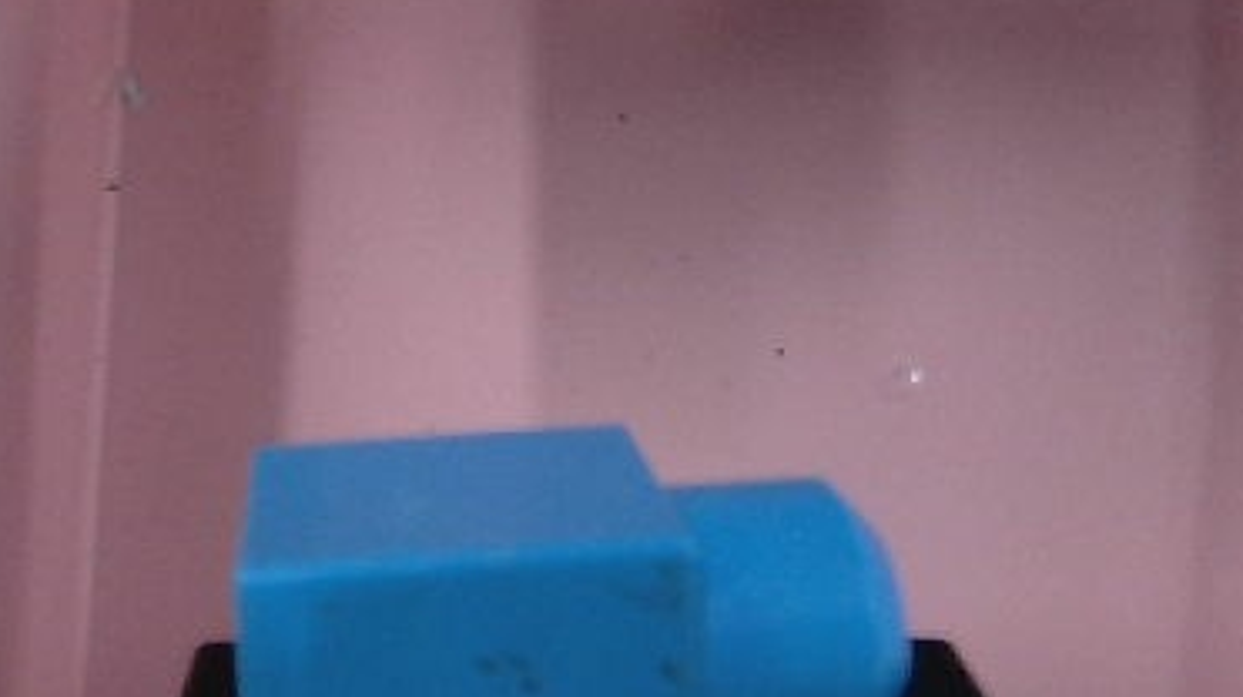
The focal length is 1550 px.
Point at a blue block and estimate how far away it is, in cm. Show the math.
Pixel: (467, 608)
Edge pixels: (242, 686), (695, 686)
Span in the image = 695 - 242 = 453 px
True span ≈ 4.0 cm
Distance = focal length · true span / span in the image = 1550 · 4.0 / 453 = 13.7 cm
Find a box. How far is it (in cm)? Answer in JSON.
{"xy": [899, 25], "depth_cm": 30.2}
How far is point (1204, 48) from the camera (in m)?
0.311
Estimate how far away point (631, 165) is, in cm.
29.6
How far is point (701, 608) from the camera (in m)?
0.143
